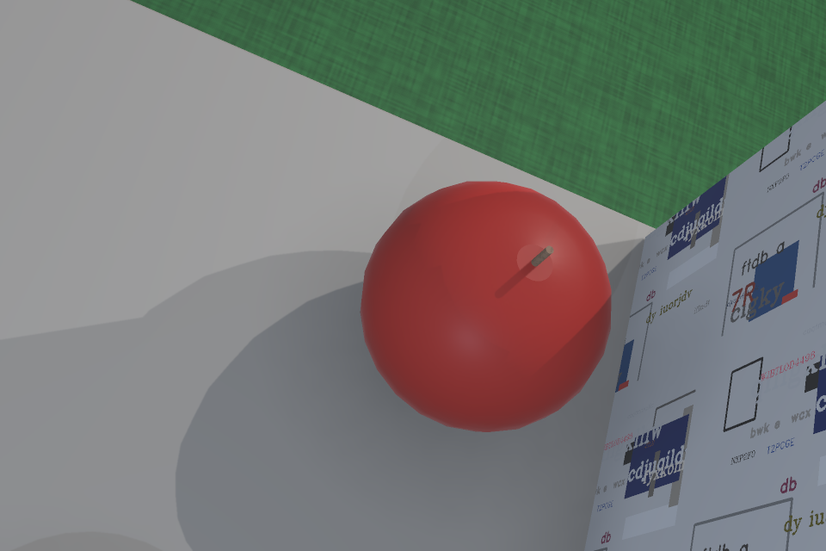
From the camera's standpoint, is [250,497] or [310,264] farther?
[310,264]

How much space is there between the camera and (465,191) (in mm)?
327

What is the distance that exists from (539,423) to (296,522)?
9.9 cm

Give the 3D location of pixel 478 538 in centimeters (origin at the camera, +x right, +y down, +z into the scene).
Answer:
(2.3, 9.1, 35.5)

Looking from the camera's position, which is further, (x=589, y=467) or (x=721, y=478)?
(x=589, y=467)

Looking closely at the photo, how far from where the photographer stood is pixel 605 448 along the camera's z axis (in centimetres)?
38.2

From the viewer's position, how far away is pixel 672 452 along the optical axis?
33.3cm

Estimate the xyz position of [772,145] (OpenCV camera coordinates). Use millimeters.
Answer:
(124, -45, 352)

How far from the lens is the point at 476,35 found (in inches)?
49.71

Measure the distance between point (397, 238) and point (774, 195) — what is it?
4.94 inches

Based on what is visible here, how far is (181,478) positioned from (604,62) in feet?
3.583

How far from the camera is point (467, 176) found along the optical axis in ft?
1.342

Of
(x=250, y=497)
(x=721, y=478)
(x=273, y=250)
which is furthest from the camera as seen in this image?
(x=273, y=250)

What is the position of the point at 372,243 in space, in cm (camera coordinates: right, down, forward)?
(-1.5, -1.2, 38.4)

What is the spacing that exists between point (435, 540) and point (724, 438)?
104 millimetres

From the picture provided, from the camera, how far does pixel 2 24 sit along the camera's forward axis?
1.202 ft

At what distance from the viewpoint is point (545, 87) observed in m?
1.269

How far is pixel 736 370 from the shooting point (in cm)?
31.6

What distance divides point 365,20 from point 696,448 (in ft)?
3.197

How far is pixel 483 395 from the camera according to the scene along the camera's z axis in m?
0.312

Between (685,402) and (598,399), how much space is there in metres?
0.056

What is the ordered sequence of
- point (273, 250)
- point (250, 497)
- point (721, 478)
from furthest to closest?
point (273, 250)
point (250, 497)
point (721, 478)

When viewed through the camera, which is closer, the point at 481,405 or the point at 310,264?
the point at 481,405
